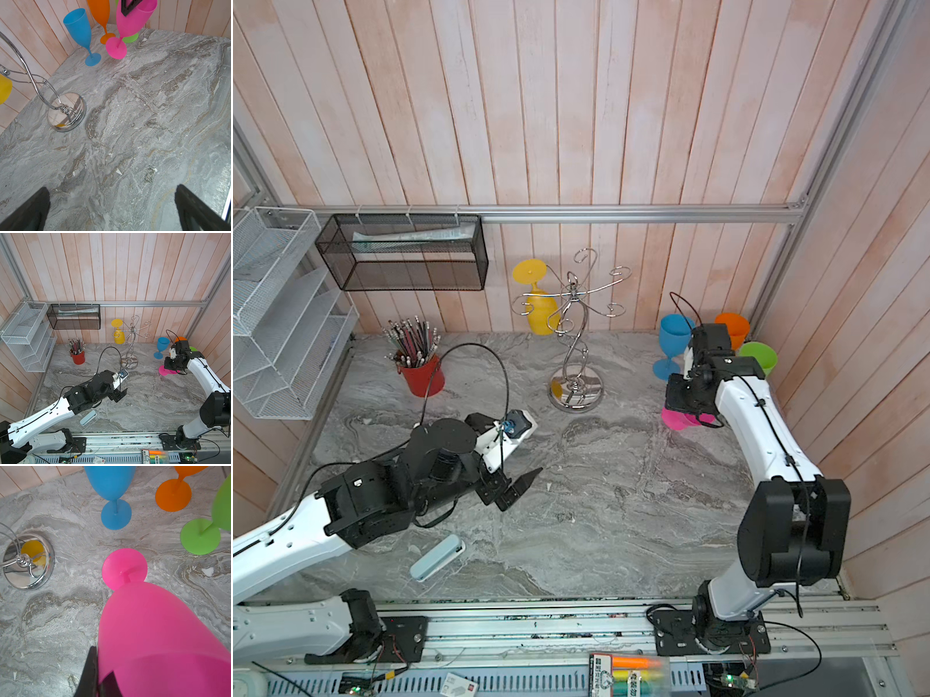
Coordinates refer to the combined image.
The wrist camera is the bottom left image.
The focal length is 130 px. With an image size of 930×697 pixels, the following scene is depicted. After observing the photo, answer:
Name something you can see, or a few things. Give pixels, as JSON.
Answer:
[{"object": "pink plastic wine glass", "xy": [151, 626]}]

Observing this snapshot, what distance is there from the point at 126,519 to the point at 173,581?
0.173m

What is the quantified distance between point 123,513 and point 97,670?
0.319 meters

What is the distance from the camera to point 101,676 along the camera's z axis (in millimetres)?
67

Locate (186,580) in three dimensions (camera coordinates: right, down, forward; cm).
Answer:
(14.6, -0.2, 29.5)

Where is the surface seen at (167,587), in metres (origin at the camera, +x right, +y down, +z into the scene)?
(0.108, 0.011, 0.296)

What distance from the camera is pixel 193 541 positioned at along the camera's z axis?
0.301 meters

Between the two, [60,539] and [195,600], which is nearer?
[195,600]

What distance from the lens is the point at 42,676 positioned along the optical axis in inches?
11.47

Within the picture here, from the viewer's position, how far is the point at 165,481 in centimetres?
32.2

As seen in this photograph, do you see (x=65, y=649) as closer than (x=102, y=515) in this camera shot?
Yes

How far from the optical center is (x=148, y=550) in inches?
12.08

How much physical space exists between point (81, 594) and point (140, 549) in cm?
17.1

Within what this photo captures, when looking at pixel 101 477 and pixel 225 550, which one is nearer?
pixel 101 477

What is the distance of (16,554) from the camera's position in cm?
30.7

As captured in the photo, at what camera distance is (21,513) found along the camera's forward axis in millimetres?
343

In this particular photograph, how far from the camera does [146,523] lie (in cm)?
31.4

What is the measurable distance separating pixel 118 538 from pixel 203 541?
0.590 ft
